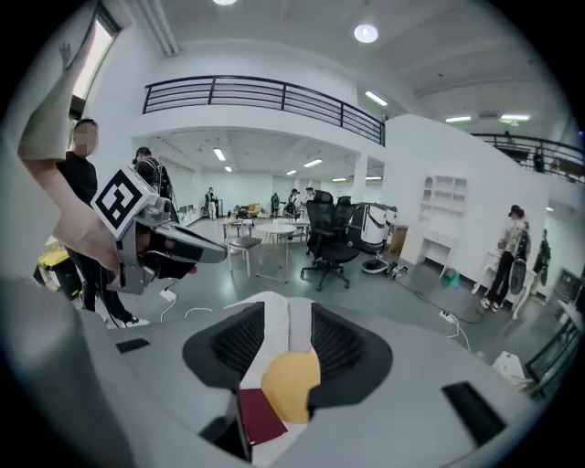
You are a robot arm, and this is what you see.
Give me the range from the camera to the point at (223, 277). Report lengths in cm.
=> Around 161.2 cm.
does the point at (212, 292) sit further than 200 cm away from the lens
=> No
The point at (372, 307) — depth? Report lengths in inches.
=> The camera is 48.5 in from the point at (372, 307).
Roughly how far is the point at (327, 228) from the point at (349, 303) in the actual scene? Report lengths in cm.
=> About 93.1 cm.
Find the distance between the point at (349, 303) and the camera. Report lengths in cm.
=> I'd say 130.9 cm.
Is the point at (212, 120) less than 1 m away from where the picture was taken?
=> No
